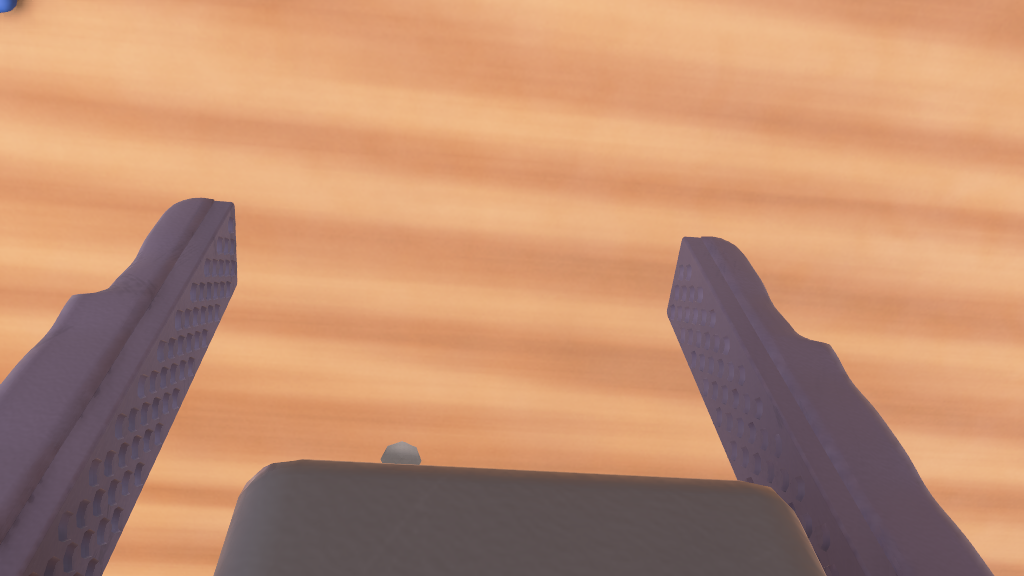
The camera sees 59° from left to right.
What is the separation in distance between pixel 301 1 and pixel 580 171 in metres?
0.124

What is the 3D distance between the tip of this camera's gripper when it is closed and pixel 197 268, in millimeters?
49

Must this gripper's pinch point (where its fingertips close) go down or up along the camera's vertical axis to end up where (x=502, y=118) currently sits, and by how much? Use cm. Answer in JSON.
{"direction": "up", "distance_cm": 6.1}

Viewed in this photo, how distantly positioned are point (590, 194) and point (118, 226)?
7.51 inches

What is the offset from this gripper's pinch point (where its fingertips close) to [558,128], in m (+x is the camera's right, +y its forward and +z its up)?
(0.028, 0.186, 0.057)

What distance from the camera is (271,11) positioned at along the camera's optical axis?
32.8 cm

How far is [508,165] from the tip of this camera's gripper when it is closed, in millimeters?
198

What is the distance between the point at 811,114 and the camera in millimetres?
358

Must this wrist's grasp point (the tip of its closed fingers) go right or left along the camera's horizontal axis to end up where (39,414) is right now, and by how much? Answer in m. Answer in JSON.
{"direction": "left", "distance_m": 0.043}

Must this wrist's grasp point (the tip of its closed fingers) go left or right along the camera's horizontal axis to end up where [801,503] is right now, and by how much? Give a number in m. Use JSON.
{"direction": "right", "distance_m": 0.045}

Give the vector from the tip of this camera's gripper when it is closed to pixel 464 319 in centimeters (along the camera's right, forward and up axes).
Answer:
(-1.1, 22.5, -1.9)

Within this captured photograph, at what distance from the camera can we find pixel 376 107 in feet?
1.138

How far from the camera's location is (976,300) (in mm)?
403

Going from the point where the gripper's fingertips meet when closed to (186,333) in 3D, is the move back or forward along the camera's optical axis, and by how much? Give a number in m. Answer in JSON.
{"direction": "back", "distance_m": 0.035}

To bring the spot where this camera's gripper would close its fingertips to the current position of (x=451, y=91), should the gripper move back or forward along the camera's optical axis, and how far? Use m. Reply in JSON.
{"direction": "forward", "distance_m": 0.177}

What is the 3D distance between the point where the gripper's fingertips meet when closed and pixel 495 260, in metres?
0.212

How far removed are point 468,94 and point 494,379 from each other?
5.17 inches

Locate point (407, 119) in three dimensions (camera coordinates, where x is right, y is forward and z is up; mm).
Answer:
(-40, 350, 65)

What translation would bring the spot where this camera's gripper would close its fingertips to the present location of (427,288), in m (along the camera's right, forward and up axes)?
(-0.026, 0.216, -0.006)

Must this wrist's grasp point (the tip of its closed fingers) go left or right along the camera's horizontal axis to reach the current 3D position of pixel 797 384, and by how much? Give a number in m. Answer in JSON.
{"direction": "right", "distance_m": 0.049}
